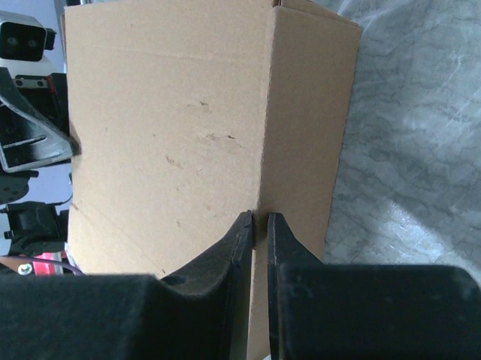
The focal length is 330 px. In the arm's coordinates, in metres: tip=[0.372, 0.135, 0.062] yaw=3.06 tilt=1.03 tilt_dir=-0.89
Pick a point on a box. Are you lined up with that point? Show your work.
Box: pixel (210, 80)
Going straight down, the gripper lands at: (305, 208)
Gap right in the picture ≈ -0.027 m
Gap up in the picture ≈ 0.063 m
Picture right, in the arm's axes = (cos(yaw), sin(yaw)) = (cos(3.06), sin(3.06)) = (-0.997, 0.082)
Picture up, in the arm's axes = (-sin(yaw), cos(yaw)) = (-0.082, -0.997)
Move = gap right × picture right + gap up × picture up = -0.027 × (-0.997, 0.082) + 0.063 × (-0.082, -0.997) = (0.022, -0.065) m
Target = tip + move = (0.372, 0.135) + (0.022, -0.065) = (0.394, 0.070) m
Distance to move = √(0.022² + (-0.065)²) = 0.069 m
Lined up (within 0.02 m)? 0.069 ≥ 0.02, so no
